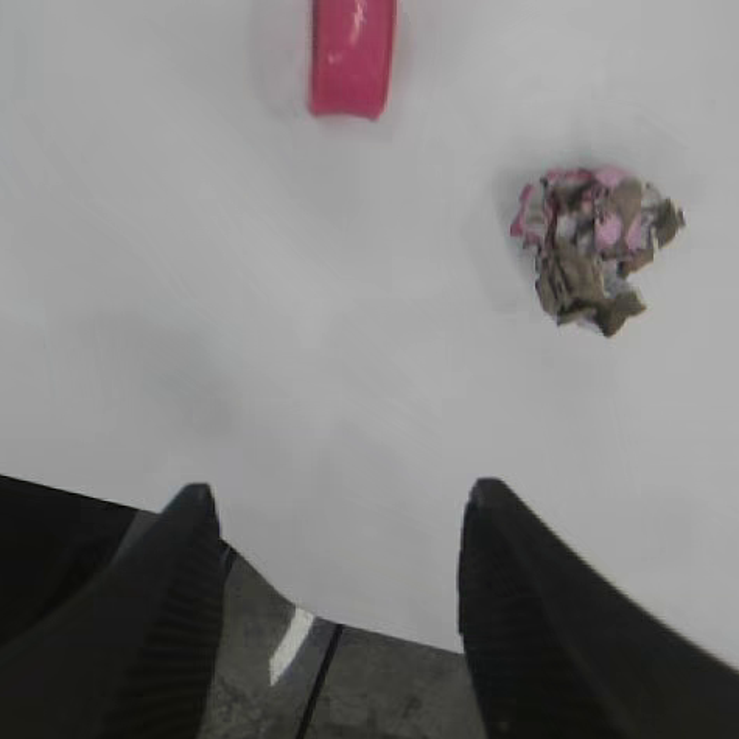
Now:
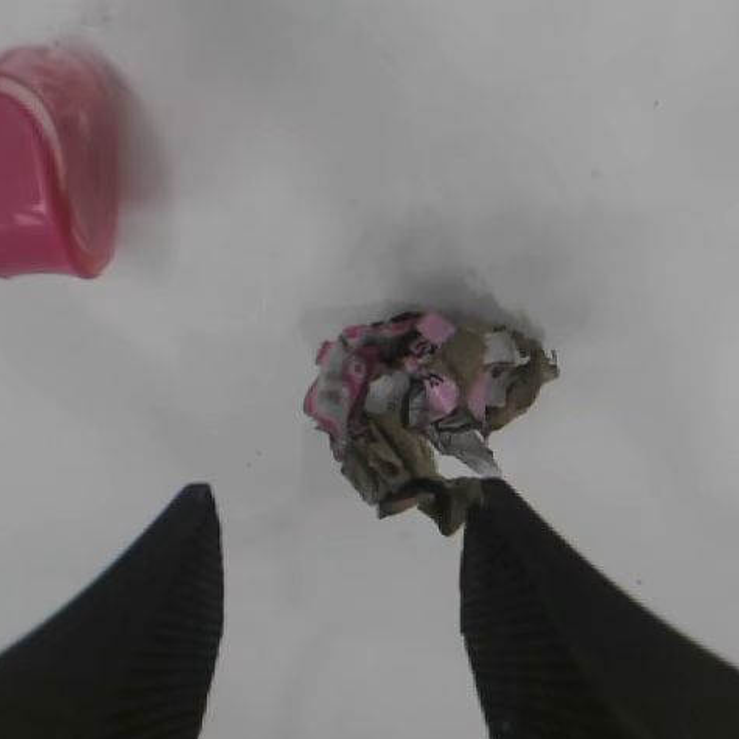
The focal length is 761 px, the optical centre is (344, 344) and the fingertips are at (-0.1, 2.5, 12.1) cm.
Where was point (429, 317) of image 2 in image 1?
[604, 169]
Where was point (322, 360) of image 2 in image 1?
[526, 197]
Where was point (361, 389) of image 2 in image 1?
[552, 222]
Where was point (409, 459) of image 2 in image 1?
[581, 280]
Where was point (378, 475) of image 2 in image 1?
[557, 292]
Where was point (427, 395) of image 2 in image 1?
[595, 232]
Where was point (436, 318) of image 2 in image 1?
[609, 169]
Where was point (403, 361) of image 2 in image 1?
[581, 204]
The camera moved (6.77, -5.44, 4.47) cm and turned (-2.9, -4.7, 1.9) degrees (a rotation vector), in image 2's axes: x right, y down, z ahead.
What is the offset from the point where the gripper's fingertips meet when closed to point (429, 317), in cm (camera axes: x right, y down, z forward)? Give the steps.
Match in image 1: (604, 169)
Lens distortion: small
With the camera's turn undone = (604, 169) rotated by (2.9, 4.7, -1.9) degrees = (673, 111)
Shift in x = 673 - 429 = 244 px
Pixels from centre = 673 - 344 = 329 px
Depth = (focal length * move right - pixels from centre * move ahead) / shift = (761 * 6.77 - 329 * 4.47) / 244 = (5151.97 - 1470.63) / 244 = 3681.34 / 244 = 15.1 cm
Right of the camera = (x - centre x) * depth / focal length = (429 - 344) * 15.1 / 761 = 1.7 cm
Down from the camera = (y - centre y) * depth / focal length = (317 - 344) * 15.1 / 761 = -0.5 cm
Offset = (right, down, depth) - fingertips = (1.7, -0.5, 15.1) - (-0.1, 2.5, 12.1) = (1.8, -3.0, 3.0) cm
Between the fingers? no
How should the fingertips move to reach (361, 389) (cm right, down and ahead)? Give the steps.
Match in image 1: (552, 222)
Lens distortion: small
With the camera's turn undone = (552, 222) rotated by (2.9, 4.7, -1.9) degrees = (618, 170)
Shift in x = 618 - 361 = 257 px
Pixels from centre = 618 - 344 = 274 px
Depth = (focal length * move right - pixels from centre * move ahead) / shift = (761 * 6.77 - 274 * 4.47) / 257 = (5151.97 - 1224.78) / 257 = 3927.19 / 257 = 15.3 cm
Right of the camera = (x - centre x) * depth / focal length = (361 - 344) * 15.3 / 761 = 0.3 cm
Down from the camera = (y - centre y) * depth / focal length = (389 - 344) * 15.3 / 761 = 0.9 cm
Offset = (right, down, depth) - fingertips = (0.3, 0.9, 15.3) - (-0.1, 2.5, 12.1) = (0.4, -1.6, 3.2) cm
Between the fingers? no
